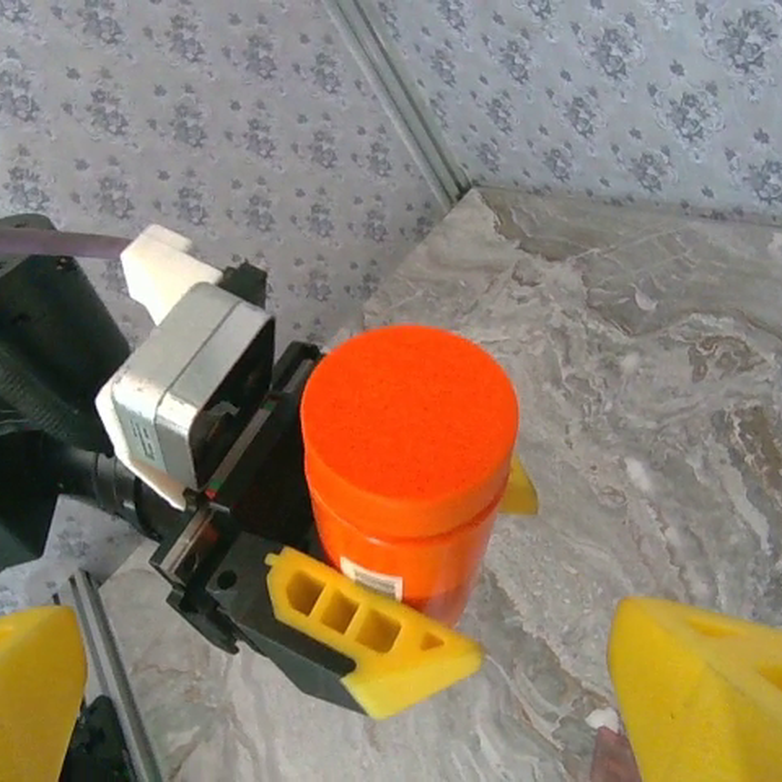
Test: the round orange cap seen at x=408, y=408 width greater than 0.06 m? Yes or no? no
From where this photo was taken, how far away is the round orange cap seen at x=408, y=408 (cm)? Somewhere near 14.5 cm.
